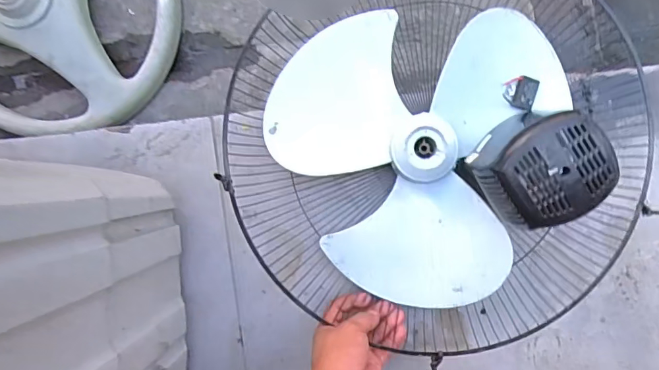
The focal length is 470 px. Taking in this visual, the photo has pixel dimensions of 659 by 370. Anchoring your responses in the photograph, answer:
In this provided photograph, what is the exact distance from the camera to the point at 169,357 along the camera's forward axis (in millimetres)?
546

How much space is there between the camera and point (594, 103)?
22.59 inches

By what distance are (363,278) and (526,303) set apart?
0.669 ft

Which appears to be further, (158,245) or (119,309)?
(158,245)

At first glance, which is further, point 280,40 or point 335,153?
point 280,40

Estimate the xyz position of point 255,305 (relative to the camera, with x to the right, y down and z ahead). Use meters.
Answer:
(-0.096, 0.159, 0.621)

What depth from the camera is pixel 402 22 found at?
787 millimetres

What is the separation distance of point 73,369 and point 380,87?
1.403ft

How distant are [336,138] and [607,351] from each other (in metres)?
0.456

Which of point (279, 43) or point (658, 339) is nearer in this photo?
point (658, 339)

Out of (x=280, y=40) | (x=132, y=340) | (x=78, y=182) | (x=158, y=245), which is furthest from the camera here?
(x=280, y=40)

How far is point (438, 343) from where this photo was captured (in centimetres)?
53.5

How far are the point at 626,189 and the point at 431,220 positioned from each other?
254mm

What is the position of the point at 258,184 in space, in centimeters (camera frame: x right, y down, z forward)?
(-9.0, -0.1, 61.9)

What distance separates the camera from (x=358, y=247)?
1.900 ft

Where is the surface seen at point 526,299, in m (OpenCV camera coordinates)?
(0.244, 0.142, 0.548)

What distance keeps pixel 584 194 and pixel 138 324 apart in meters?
0.457

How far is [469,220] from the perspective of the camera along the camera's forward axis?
548 millimetres

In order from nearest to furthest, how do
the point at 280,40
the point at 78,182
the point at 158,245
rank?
the point at 78,182, the point at 158,245, the point at 280,40

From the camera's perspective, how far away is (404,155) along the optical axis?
54.4 cm

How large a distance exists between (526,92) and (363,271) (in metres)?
0.295

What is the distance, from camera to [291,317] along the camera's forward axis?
0.614 meters

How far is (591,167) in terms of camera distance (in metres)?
0.422
